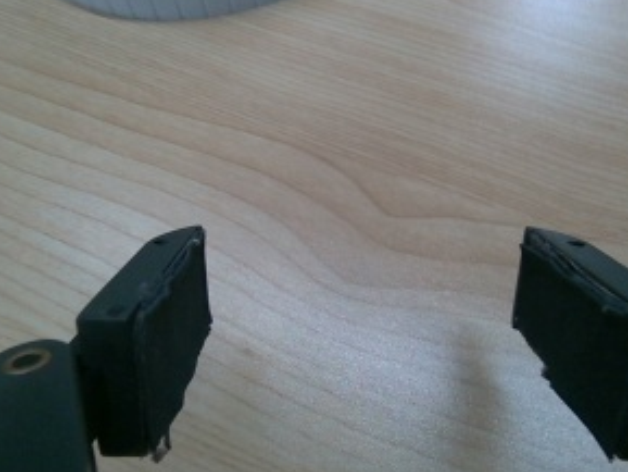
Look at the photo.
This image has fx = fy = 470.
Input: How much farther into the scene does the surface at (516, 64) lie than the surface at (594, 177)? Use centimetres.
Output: 2.5
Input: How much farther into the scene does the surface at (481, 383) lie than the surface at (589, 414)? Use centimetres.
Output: 4.4
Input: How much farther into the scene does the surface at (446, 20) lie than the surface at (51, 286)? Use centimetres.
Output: 4.7
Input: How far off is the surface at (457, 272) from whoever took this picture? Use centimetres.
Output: 13.2
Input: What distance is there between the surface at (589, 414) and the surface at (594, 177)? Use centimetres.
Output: 9.6
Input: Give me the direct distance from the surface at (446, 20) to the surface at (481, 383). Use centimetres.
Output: 13.8
